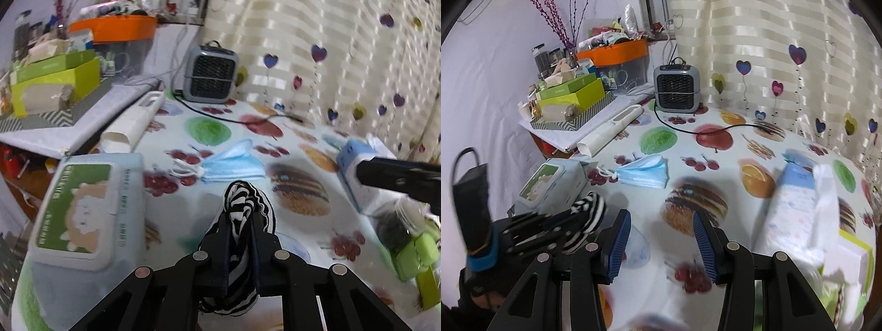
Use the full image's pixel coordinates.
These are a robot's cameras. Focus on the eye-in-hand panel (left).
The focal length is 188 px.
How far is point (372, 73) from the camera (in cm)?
50.0
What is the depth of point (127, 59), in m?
0.422
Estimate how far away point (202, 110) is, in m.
0.379
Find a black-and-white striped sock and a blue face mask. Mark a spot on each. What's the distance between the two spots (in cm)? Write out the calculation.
Black-and-white striped sock: at (243, 206), depth: about 11.4 cm
Blue face mask: at (229, 165), depth: about 21.7 cm
Gap in the image plane: about 3.1 cm
Depth gap = 21.7 - 11.4 = 10.3 cm
Total distance = sqrt(gap in the image plane^2 + depth gap^2) = sqrt(3.1^2 + 10.3^2) = 10.8 cm
